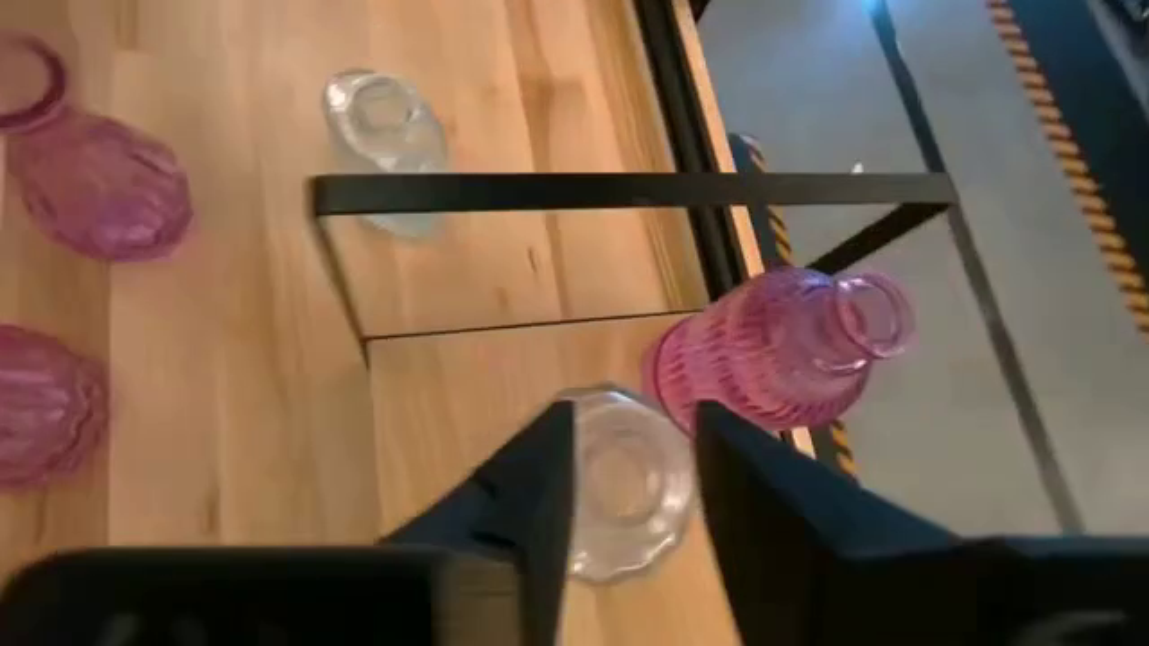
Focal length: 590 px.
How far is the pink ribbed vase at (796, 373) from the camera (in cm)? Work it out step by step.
True span ≈ 5.9 cm
Endpoints: (742, 283), (826, 423)
Apparent span = √((826 - 742)² + (423 - 283)²) = 163 px
Distance from the camera = focal length × true span / apparent span = 590 × 5.9 / 163 = 21.4 cm
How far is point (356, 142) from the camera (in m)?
0.268
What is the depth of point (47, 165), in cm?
22.6
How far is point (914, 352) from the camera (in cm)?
145.9
